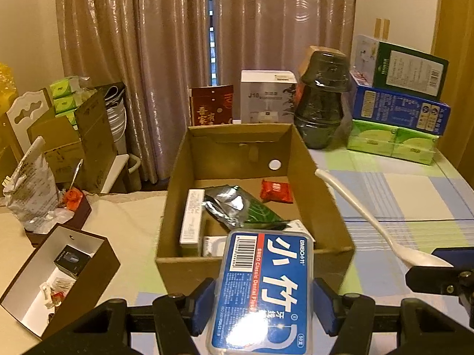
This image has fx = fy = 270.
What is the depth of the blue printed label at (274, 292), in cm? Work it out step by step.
Physical size ≈ 4.6 cm
Endpoints: (219, 289), (307, 295)
Size in the image = √((307 − 219)² + (295 − 289)²) = 88 px
Distance = focal length × physical size ÷ size in the image = 270 × 4.6 ÷ 88 = 14.1 cm
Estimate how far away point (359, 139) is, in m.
0.69
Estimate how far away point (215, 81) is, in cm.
147.7
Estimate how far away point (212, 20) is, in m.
1.22
